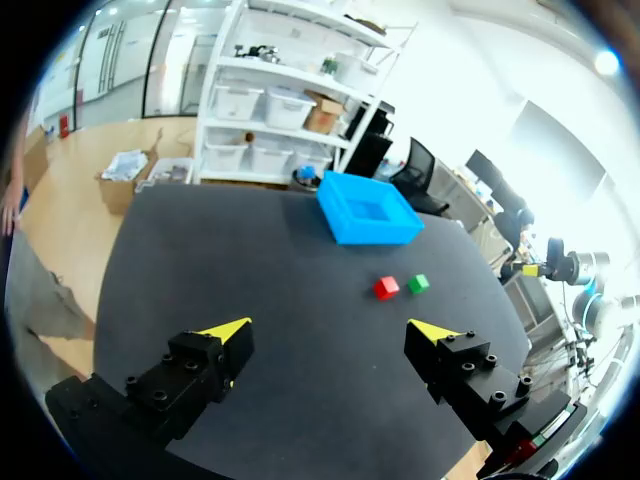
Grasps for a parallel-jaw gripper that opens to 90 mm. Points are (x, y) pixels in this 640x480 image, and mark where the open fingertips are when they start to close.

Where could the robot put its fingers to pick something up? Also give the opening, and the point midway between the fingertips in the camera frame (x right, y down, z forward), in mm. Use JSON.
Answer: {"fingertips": [[366, 282], [398, 300]], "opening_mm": 75, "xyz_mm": [100, 88, 375]}

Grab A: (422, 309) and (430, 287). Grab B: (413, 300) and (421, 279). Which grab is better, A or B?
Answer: B

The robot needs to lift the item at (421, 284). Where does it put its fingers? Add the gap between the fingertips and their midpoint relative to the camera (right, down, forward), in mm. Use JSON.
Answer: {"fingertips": [[405, 272], [427, 297]], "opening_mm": 78, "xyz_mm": [194, 89, 431]}

